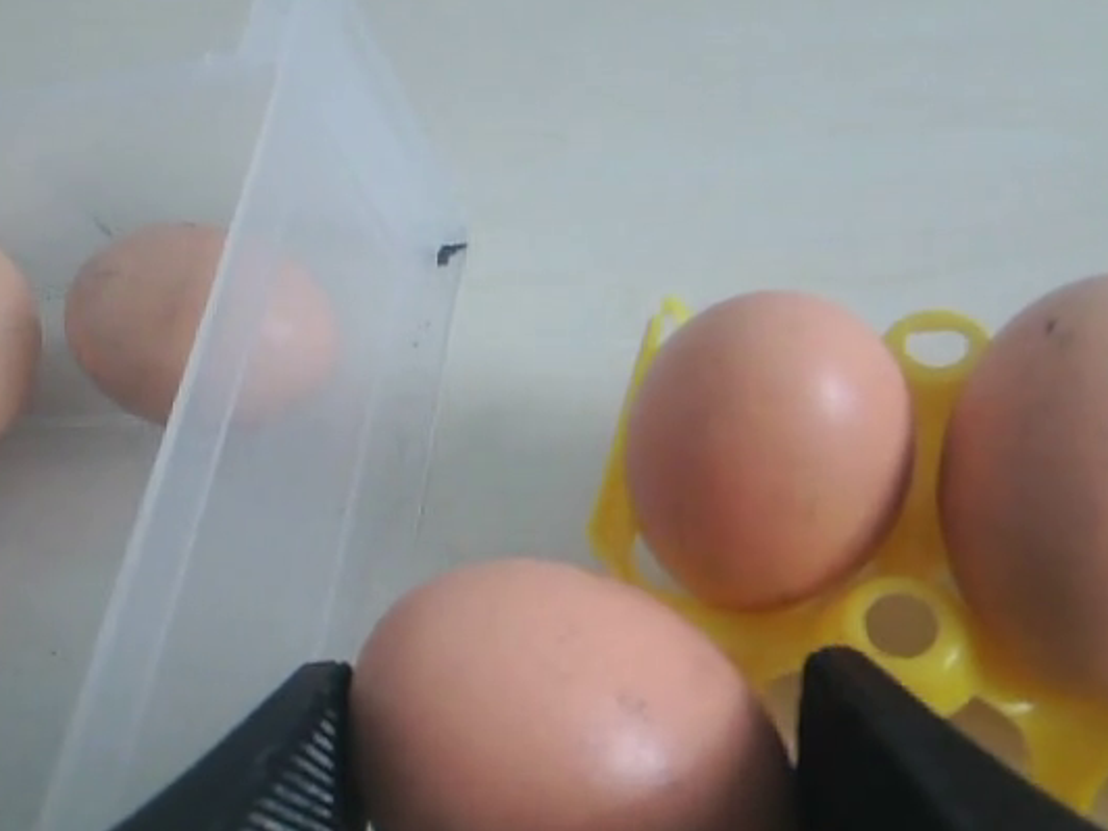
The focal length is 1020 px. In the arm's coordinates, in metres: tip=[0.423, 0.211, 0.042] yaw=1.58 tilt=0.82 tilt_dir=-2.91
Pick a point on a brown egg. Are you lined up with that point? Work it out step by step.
Brown egg: at (569, 786)
Where the gripper would land if lowered vertically: (578, 734)
Offset right in the image ~ 0.004 m
Offset up in the image ~ -0.008 m
Image right, in the arm's axes = (cos(yaw), sin(yaw)) = (cos(1.58), sin(1.58)) = (-0.009, 1.000)
Image up, in the arm's axes = (-sin(yaw), cos(yaw)) = (-1.000, -0.009)
Move = offset right * image right + offset up * image up = 0.004 * (-0.009, 1.000) + (-0.008) * (-1.000, -0.009) = (0.008, 0.004) m
Goal = tip + move = (0.423, 0.211) + (0.008, 0.004) = (0.431, 0.215) m
Length of the move = sqrt(0.008**2 + 0.004**2) = 0.009 m
Lined up (within 0.02 m)? 0.009 < 0.02, so yes
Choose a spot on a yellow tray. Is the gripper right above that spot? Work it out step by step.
Yellow tray: at (907, 621)
Where the gripper would land if lowered vertically: (578, 734)
Offset right in the image ~ 0.041 m
Offset up in the image ~ 0.018 m
Image right, in the arm's axes = (cos(yaw), sin(yaw)) = (cos(1.58), sin(1.58)) = (-0.009, 1.000)
Image up, in the arm's axes = (-sin(yaw), cos(yaw)) = (-1.000, -0.009)
Move = offset right * image right + offset up * image up = 0.041 * (-0.009, 1.000) + 0.018 * (-1.000, -0.009) = (-0.018, 0.041) m
Goal = tip + move = (0.423, 0.211) + (-0.018, 0.041) = (0.405, 0.252) m
Length of the move = sqrt((-0.018)**2 + 0.041**2) = 0.045 m
Lined up (within 0.02 m)? 0.045 >= 0.02, so no
